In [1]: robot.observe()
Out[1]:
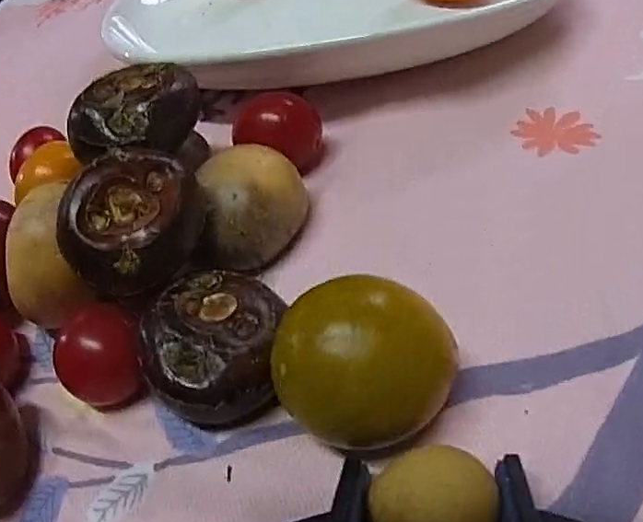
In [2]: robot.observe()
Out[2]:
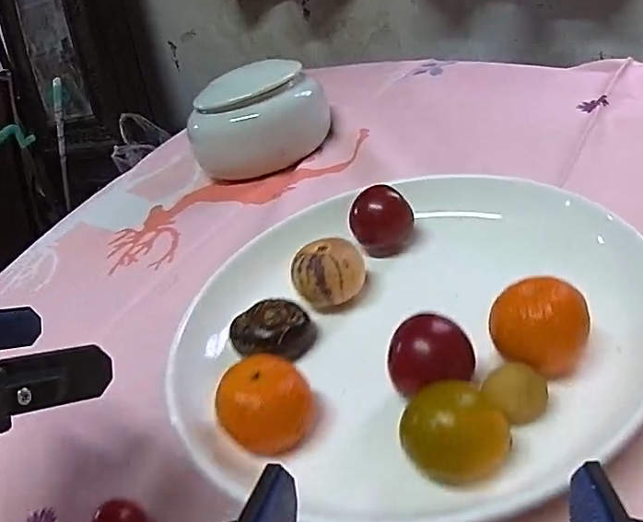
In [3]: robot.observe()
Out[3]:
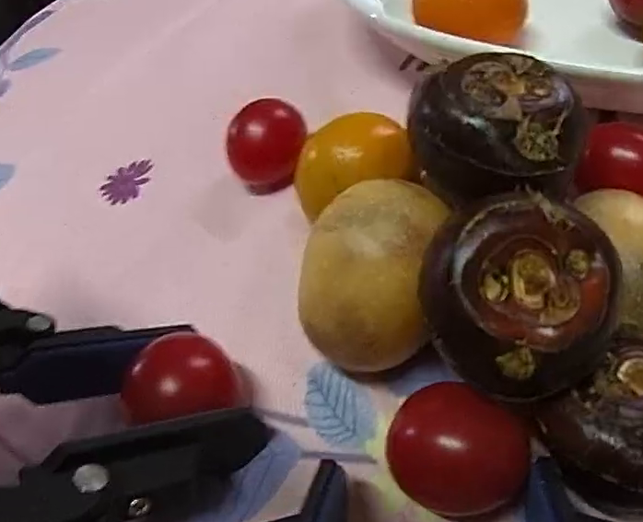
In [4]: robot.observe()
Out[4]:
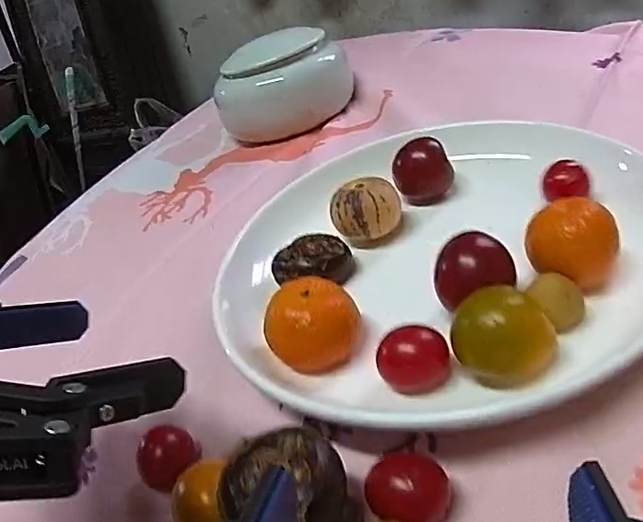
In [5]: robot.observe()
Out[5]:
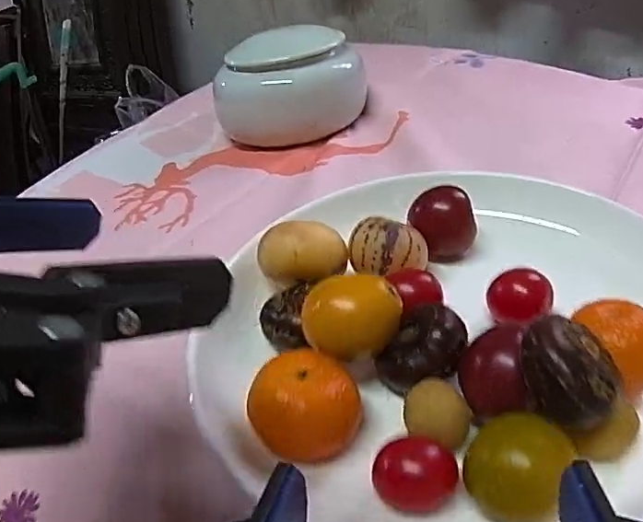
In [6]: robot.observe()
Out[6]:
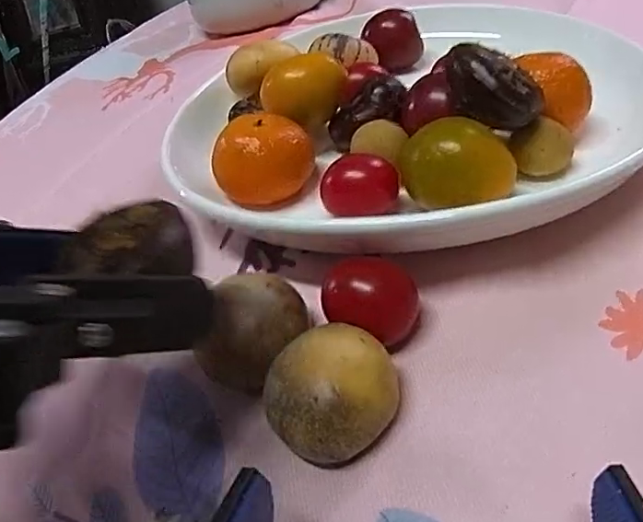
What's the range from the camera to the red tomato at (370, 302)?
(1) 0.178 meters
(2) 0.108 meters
(1) 0.178 meters
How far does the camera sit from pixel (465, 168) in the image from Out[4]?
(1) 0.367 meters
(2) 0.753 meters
(1) 0.367 meters
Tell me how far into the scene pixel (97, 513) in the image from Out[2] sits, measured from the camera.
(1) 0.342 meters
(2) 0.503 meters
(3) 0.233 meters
(3) 0.233 meters
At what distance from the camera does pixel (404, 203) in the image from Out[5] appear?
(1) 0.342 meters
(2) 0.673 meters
(1) 0.342 meters
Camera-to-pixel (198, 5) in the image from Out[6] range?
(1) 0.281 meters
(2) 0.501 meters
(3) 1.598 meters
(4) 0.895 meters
(2) 0.501 meters
